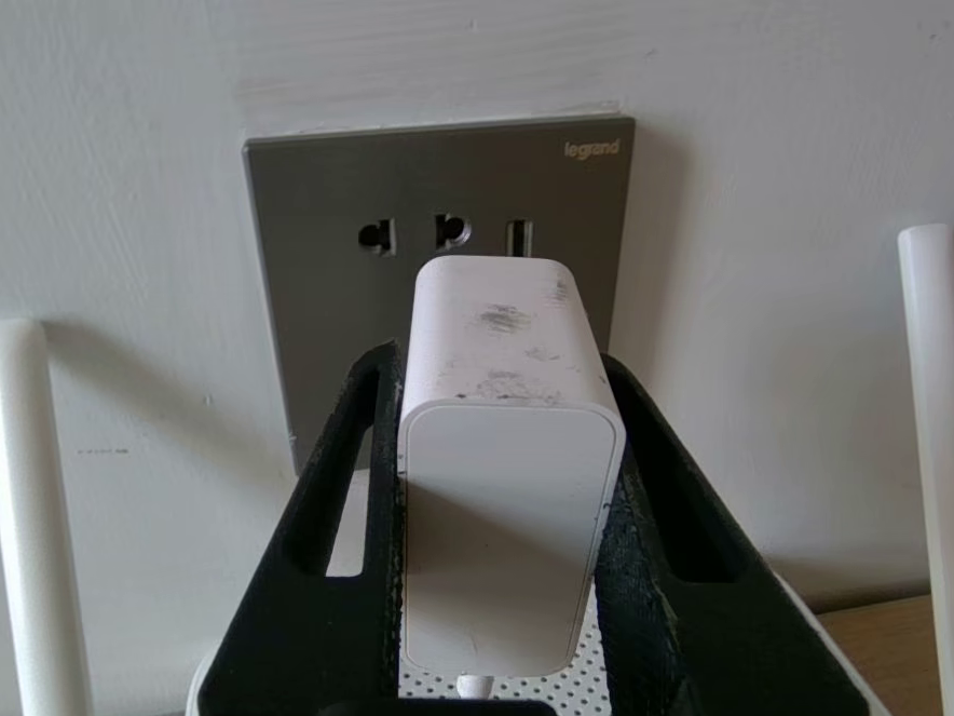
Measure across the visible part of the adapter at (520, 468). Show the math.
Actual size: about 3.0 cm
Opposite edges: (399, 468), (619, 468)
Size in pixels = 619 - 399 = 220 px
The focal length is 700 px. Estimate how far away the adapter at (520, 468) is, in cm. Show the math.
Distance from the camera = focal length * actual size / size in pixels = 700 * 3.0 / 220 = 9.5 cm
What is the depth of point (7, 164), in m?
0.148
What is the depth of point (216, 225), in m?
0.162
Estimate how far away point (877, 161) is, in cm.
18.8
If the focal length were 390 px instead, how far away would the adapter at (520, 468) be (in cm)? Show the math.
Distance from the camera = focal length * actual size / size in pixels = 390 * 3.0 / 220 = 5.3 cm
